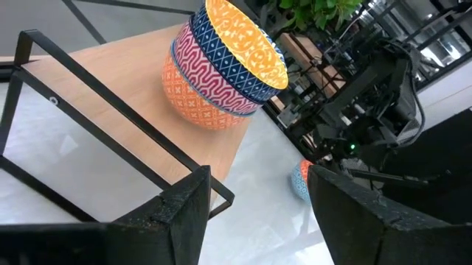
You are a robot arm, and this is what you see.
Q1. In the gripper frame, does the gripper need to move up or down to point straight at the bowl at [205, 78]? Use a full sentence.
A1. In the gripper frame, the vertical direction toward the bowl at [205, 78] is up.

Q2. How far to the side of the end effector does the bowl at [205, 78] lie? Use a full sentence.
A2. Taken left-right from the claw, the bowl at [205, 78] is located 4.0 centimeters left.

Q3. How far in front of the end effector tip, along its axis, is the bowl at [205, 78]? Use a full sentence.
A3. The approach-axis offset between the TCP and the bowl at [205, 78] is 12.1 centimeters.

